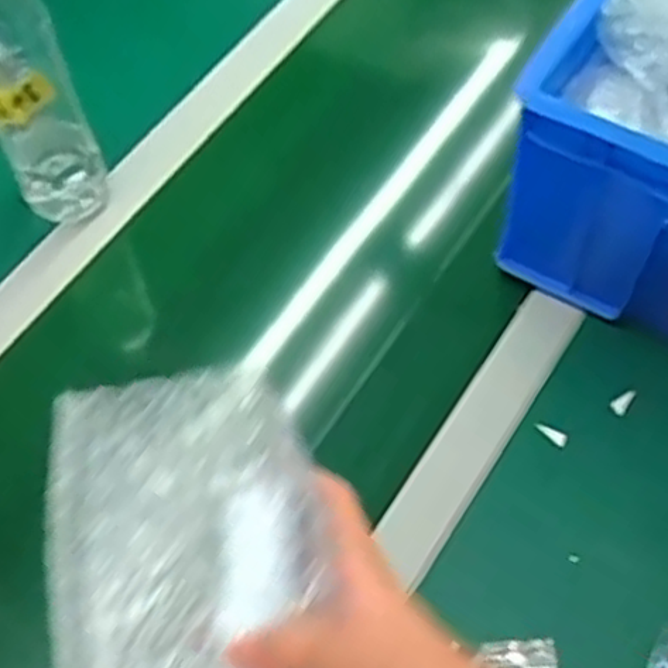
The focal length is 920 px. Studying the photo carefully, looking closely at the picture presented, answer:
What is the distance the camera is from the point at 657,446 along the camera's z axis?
2.054 feet

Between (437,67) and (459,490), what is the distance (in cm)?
101.9

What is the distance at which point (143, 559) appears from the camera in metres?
0.277

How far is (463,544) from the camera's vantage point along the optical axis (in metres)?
0.648

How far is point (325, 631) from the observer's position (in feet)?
0.890

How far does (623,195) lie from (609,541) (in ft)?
0.775

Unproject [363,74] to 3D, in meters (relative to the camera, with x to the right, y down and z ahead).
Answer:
(0.053, -0.437, 1.639)

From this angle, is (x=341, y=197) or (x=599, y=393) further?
(x=341, y=197)

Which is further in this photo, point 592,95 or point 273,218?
point 273,218

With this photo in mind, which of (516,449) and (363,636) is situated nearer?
(363,636)

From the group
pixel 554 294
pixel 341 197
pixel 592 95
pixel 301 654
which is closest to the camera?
pixel 301 654

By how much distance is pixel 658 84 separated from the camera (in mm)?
593

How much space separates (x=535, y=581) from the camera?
63.9 centimetres

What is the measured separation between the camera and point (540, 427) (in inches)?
24.67

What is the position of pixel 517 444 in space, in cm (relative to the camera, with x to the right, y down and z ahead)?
(12.8, 7.7, 62.9)

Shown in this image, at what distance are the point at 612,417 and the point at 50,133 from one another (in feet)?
1.522

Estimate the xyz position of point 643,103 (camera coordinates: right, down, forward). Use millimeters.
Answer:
(192, -140, 587)

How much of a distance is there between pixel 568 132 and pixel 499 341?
18.8 cm

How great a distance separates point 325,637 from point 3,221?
57.1 cm

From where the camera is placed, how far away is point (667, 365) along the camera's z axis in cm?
64.5

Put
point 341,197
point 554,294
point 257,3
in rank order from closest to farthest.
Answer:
point 554,294 → point 257,3 → point 341,197

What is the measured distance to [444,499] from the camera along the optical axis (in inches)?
28.39

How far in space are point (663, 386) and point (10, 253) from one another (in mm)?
509
